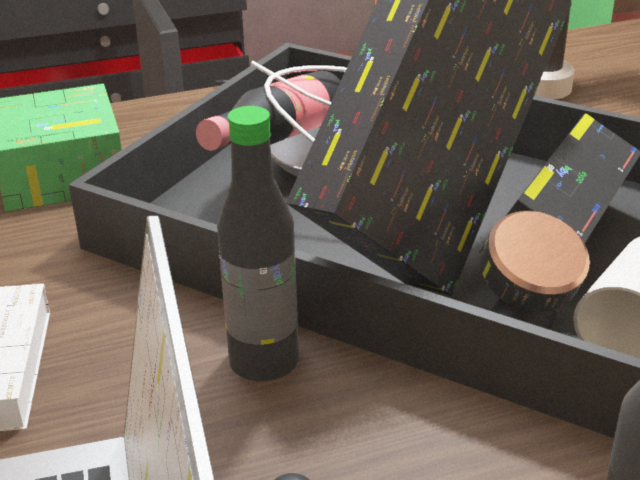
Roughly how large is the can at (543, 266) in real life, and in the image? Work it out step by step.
True size: about 8.2 cm
Endpoints: (488, 238), (580, 285)
Size in pixels = sqrt((580 - 488)^2 + (285 - 238)^2) = 103 px
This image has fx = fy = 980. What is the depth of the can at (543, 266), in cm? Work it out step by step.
Depth = focal length * true size / size in pixels = 980 * 8.2 / 103 = 78.0 cm
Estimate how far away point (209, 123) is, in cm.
93.0
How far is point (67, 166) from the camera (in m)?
1.038
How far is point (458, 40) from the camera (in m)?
0.828
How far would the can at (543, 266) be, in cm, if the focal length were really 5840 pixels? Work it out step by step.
Depth = focal length * true size / size in pixels = 5840 * 8.2 / 103 = 464.9 cm
